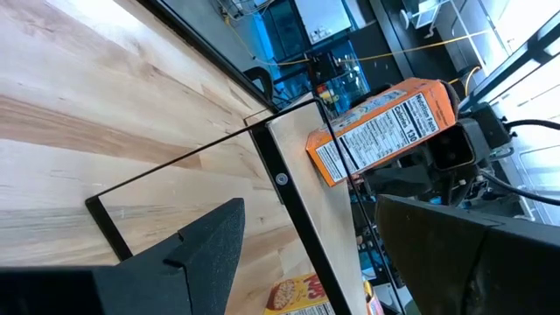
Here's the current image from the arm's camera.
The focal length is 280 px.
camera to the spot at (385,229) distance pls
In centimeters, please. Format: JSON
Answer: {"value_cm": 9}
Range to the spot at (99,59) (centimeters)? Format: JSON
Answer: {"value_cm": 27}
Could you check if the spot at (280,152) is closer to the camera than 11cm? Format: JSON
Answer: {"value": false}
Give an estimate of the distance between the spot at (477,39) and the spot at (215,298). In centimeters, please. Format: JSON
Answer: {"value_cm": 330}
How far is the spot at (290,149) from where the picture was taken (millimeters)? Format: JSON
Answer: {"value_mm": 197}
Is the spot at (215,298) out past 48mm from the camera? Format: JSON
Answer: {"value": true}
